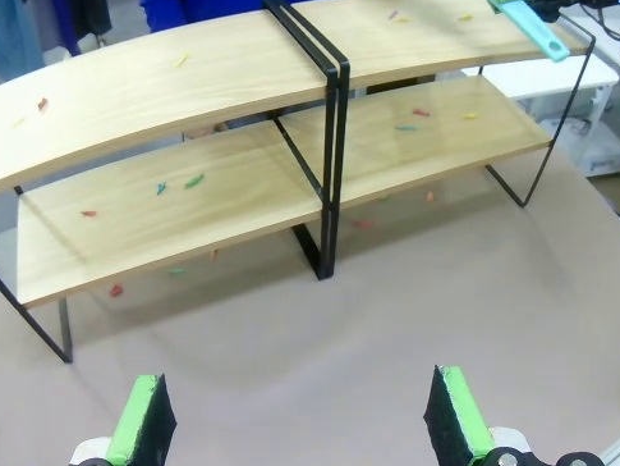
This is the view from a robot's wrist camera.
<question>Quick sanity check: pixel (503,210) more than 200 centimeters out from the camera? Return a boolean.</question>
<answer>False</answer>
<question>How far off is pixel (367,118) from whoever took this picture in centimetres? No need to be exact.</question>
<answer>69 centimeters.</answer>
<question>Which sits further from the lens, pixel (312,188) or pixel (356,73)?</question>
<answer>Pixel (312,188).</answer>
<question>whether pixel (128,184) is farther from the viewer than pixel (451,64)
Return a boolean.</question>
<answer>True</answer>
<question>If I'm looking through this camera, how far away is pixel (318,136) in centimetres? No need to be exact.</question>
<answer>67 centimeters.</answer>
